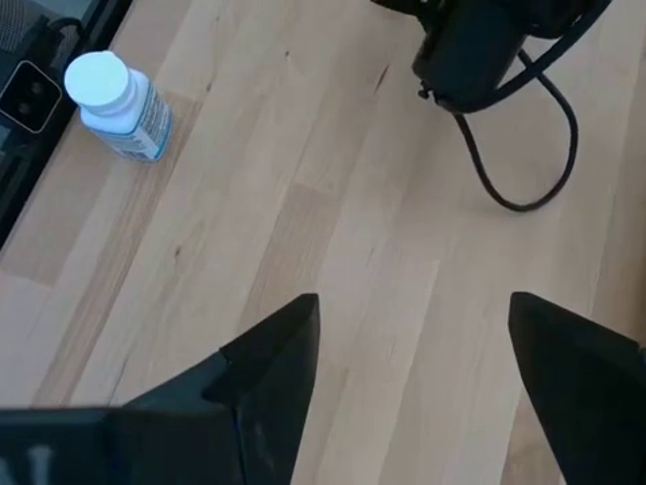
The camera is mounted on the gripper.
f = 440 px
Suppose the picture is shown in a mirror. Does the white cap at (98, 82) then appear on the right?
yes

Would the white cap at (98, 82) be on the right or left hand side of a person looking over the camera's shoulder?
left

